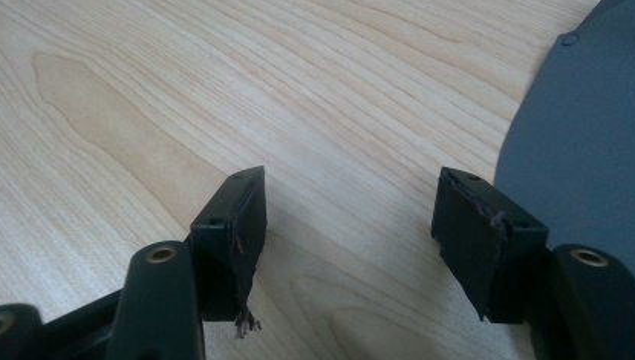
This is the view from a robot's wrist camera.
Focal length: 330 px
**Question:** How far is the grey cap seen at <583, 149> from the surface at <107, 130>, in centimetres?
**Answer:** 17.8 centimetres

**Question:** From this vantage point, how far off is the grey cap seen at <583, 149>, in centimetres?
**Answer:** Maybe 11.7 centimetres.

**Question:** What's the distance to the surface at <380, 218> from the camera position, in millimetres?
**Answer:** The camera is 112 millimetres from the surface at <380, 218>.

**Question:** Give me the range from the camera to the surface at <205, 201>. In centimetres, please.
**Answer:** About 11.5 centimetres.

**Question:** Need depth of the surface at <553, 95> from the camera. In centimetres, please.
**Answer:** 13.1 centimetres from the camera.

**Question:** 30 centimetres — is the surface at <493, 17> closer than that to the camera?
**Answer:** yep

